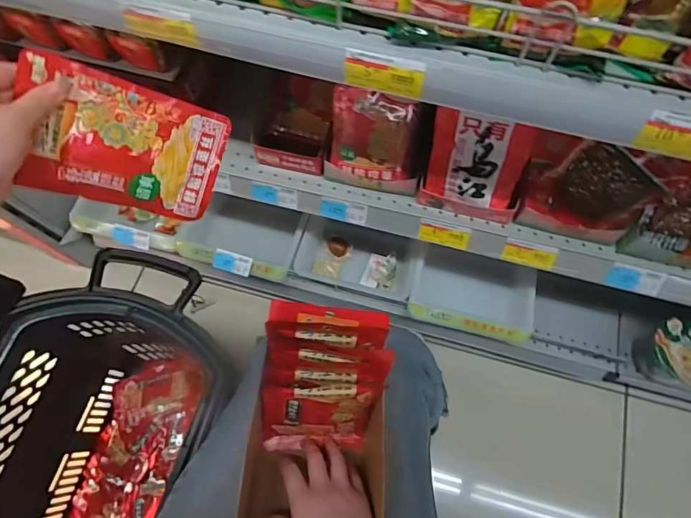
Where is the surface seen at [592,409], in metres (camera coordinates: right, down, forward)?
(0.589, 0.358, 1.010)

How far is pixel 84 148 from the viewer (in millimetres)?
372

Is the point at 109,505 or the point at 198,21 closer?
the point at 198,21

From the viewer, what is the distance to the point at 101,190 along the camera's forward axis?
0.395 metres

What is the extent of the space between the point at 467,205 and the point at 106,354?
737 millimetres

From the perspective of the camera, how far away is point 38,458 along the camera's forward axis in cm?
76.7

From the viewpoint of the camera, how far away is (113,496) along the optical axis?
0.867m

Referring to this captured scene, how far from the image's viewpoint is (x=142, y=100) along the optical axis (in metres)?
0.377

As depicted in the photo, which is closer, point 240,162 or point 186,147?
point 186,147

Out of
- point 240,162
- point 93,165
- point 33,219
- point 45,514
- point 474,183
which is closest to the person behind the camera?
point 93,165

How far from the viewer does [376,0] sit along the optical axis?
1.301ft

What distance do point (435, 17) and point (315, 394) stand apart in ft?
1.190

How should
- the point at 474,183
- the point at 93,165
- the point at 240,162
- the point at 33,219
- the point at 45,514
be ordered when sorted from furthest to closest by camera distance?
the point at 33,219 → the point at 45,514 → the point at 240,162 → the point at 474,183 → the point at 93,165

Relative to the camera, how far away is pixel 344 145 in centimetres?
65.3

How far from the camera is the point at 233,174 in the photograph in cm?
73.9

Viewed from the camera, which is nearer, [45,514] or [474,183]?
[474,183]

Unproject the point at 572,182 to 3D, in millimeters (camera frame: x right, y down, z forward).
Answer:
(331, -112, 619)

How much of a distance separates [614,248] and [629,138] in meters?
0.284

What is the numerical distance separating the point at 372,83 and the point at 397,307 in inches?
21.43

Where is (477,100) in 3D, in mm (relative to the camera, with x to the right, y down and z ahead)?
(148, -176, 477)

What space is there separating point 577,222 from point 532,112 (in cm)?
25.8

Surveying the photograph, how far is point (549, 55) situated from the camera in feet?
1.272

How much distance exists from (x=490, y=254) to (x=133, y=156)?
1.751ft
